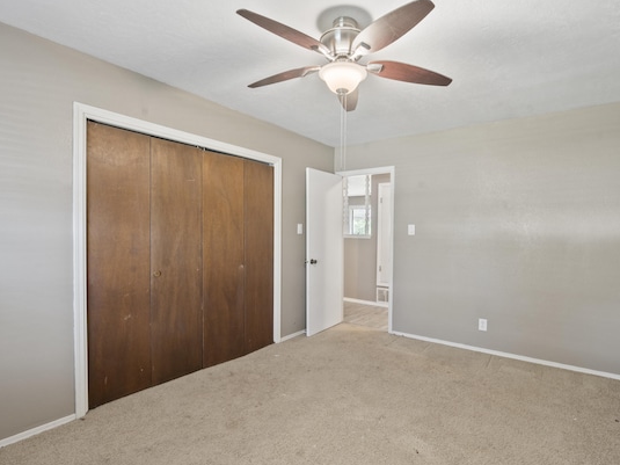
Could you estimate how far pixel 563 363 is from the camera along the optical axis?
2.97 metres

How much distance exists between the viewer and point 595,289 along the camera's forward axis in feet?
9.30

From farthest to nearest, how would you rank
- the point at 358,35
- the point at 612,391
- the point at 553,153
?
the point at 553,153 > the point at 612,391 > the point at 358,35

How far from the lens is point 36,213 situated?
2.07 metres

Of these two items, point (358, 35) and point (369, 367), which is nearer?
point (358, 35)

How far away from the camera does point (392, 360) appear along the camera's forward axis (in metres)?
3.20

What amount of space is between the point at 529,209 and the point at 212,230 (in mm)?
3024

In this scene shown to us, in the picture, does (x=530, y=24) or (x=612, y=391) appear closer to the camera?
(x=530, y=24)

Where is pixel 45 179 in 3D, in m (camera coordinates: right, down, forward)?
(-1.61, -0.32, 2.11)

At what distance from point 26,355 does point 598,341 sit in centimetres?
431

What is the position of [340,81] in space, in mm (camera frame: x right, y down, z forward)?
(167, -817, 1810)

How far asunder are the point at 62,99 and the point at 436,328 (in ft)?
12.7

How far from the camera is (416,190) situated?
385 cm

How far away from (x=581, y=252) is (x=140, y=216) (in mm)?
3750

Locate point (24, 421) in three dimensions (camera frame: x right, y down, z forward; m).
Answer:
(-1.70, 1.13, 2.05)

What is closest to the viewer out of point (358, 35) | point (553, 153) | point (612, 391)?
point (358, 35)

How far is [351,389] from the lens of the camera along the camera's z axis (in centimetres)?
262

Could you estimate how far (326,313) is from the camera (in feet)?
13.7

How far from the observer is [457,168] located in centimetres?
357

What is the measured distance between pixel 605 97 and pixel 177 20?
327cm

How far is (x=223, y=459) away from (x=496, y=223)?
3.12 meters

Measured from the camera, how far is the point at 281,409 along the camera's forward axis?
232cm
